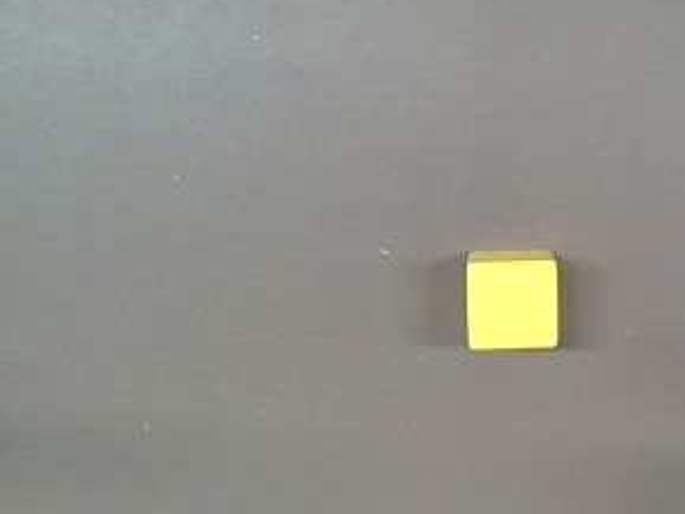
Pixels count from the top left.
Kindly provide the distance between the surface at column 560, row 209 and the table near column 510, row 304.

74 mm.

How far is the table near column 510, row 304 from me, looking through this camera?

499 mm.

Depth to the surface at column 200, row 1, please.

556 mm.

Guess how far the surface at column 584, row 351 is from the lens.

542 mm.

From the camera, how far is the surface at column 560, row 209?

533 mm.

